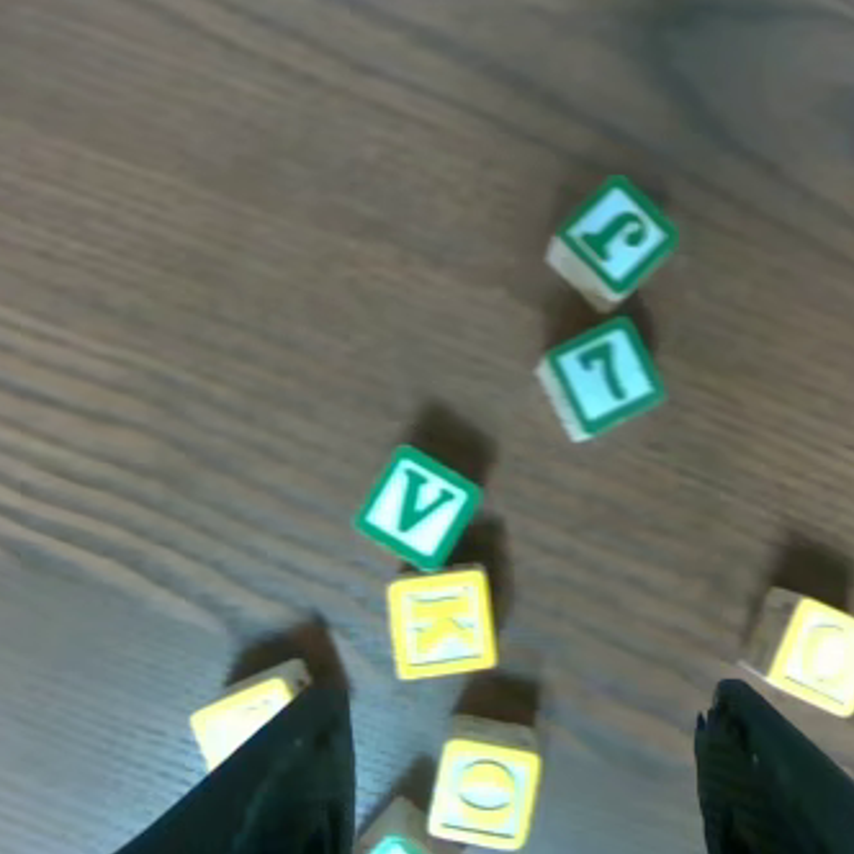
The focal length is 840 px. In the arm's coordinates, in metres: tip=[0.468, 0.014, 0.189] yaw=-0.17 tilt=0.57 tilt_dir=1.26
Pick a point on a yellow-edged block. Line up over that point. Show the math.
Yellow-edged block: at (443, 634)
Spot straight below the gripper: (470, 597)
Error right in the image: about -0.008 m
Error up in the image: about -0.012 m
Image right, in the arm's axes = (cos(yaw), sin(yaw)) = (cos(-0.17), sin(-0.17)) = (0.986, -0.169)
Image up, in the arm's axes = (-sin(yaw), cos(yaw)) = (0.169, 0.986)
Move = error right * image right + error up * image up = -0.008 * (0.986, -0.169) + (-0.012) * (0.169, 0.986) = (-0.010, -0.010) m
Goal = tip + move = (0.468, 0.014) + (-0.010, -0.010) = (0.458, 0.004) m
Length of the move = sqrt((-0.010)^2 + (-0.010)^2) = 0.014 m
Already lined up (within 0.02 m)? 0.014 < 0.02, so yes
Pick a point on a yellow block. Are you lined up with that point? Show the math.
Yellow block: at (826, 659)
Spot straight below the gripper: (470, 597)
Error right in the image: about 0.113 m
Error up in the image: about -0.020 m
Image right, in the arm's axes = (cos(yaw), sin(yaw)) = (cos(-0.17), sin(-0.17)) = (0.986, -0.169)
Image up, in the arm's axes = (-sin(yaw), cos(yaw)) = (0.169, 0.986)
Move = error right * image right + error up * image up = 0.113 * (0.986, -0.169) + (-0.020) * (0.169, 0.986) = (0.108, -0.039) m
Goal = tip + move = (0.468, 0.014) + (0.108, -0.039) = (0.576, -0.025) m
Length of the move = sqrt(0.108^2 + (-0.039)^2) = 0.115 m
Lined up (within 0.02 m)? 0.115 >= 0.02, so no
